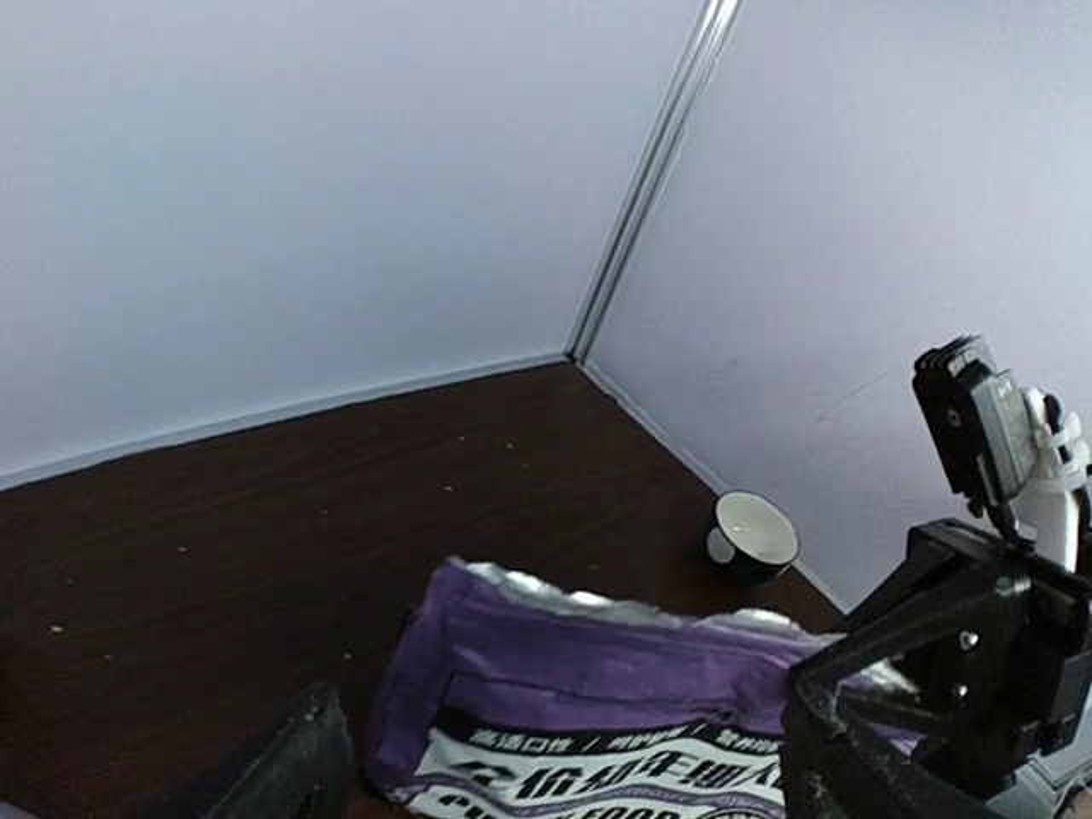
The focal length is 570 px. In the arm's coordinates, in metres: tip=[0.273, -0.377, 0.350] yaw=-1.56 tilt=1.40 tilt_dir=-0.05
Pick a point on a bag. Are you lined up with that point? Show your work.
Bag: at (536, 700)
Going straight down, the gripper lands: below the image
Error right in the image ≈ 0.012 m
Error up in the image ≈ 0.038 m
Image right, in the arm's axes = (cos(yaw), sin(yaw)) = (cos(-1.56), sin(-1.56)) = (0.011, -1.000)
Image up, in the arm's axes = (-sin(yaw), cos(yaw)) = (1.000, 0.011)
Move = error right · image right + error up · image up = 0.012 · (0.011, -1.000) + 0.038 · (1.000, 0.011) = (0.038, -0.012) m
Goal = tip + move = (0.273, -0.377) + (0.038, -0.012) = (0.311, -0.389) m
Length of the move = √(0.038² + (-0.012)²) = 0.040 m
Lined up (within 0.02 m)? 0.040 ≥ 0.02, so no
